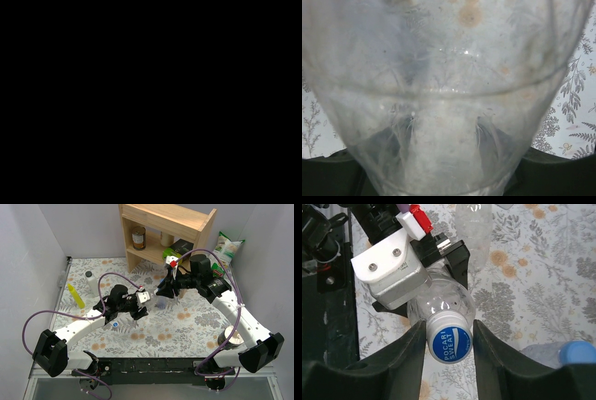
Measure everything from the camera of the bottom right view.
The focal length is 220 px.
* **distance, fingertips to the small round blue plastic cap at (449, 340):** 0.015 meters
